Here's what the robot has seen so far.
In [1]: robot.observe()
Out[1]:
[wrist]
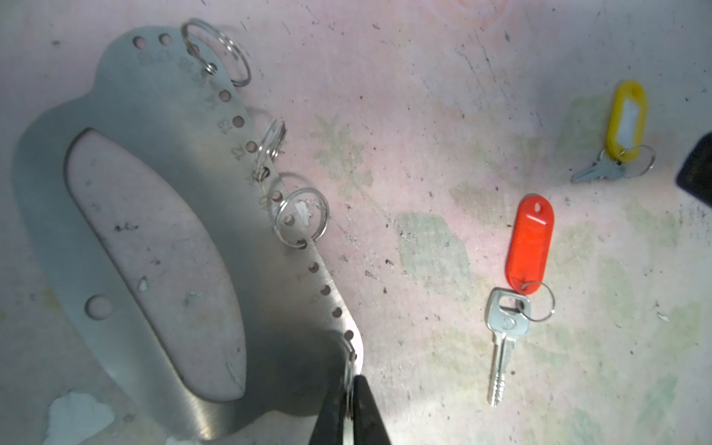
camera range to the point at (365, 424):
7.0 centimeters
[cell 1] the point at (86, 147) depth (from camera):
8.6 centimeters
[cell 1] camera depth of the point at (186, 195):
9.3 centimeters
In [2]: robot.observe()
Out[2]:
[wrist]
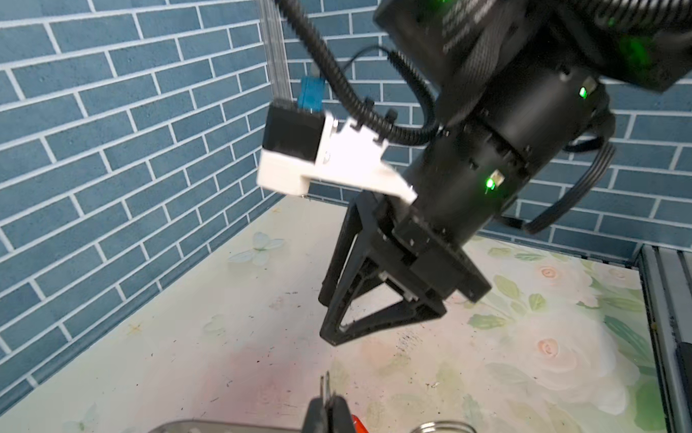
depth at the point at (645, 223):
60.8 centimeters
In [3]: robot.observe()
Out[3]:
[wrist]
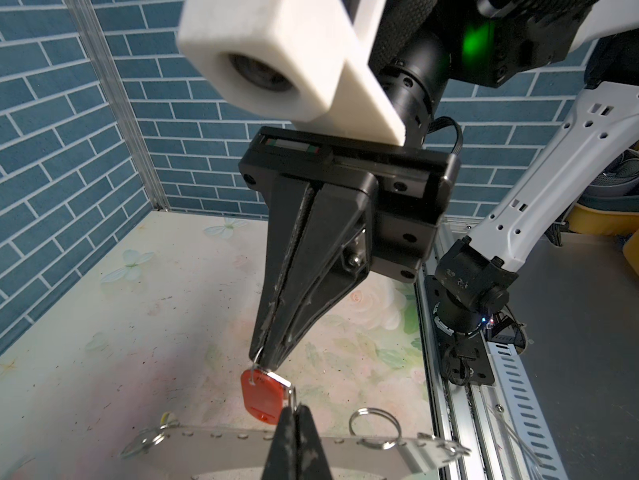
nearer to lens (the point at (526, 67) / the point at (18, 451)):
the point at (526, 67)
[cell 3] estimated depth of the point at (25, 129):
46.1 centimeters
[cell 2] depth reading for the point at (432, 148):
19.6 centimeters
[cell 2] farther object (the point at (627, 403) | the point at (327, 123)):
the point at (627, 403)
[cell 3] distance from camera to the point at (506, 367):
42.7 centimeters
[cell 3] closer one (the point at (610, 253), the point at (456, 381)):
the point at (456, 381)
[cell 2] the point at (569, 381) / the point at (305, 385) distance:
32.6 centimeters
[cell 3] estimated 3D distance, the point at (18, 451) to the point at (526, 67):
64.3 centimeters
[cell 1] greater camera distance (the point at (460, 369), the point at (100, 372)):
the point at (460, 369)
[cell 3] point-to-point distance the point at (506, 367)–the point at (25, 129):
90.8 centimeters
